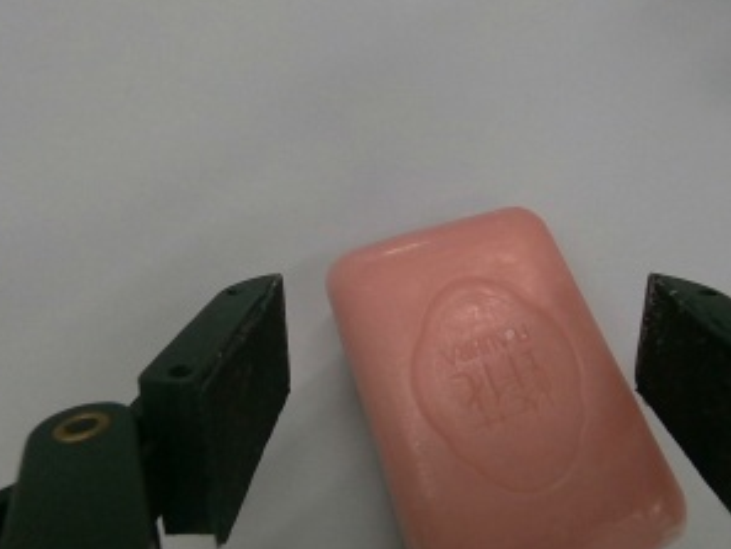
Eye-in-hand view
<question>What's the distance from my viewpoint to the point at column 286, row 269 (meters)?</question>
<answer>0.147 meters from the camera.</answer>
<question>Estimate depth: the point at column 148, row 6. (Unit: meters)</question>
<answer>The point at column 148, row 6 sits about 0.191 meters away.</answer>
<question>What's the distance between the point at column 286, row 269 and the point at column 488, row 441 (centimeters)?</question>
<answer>My estimate is 7.3 centimeters.</answer>
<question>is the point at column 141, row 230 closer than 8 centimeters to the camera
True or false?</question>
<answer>False.</answer>
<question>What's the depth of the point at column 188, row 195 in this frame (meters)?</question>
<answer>The camera is 0.158 meters from the point at column 188, row 195.</answer>
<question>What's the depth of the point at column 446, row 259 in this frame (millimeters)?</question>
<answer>Estimated at 118 millimeters.</answer>
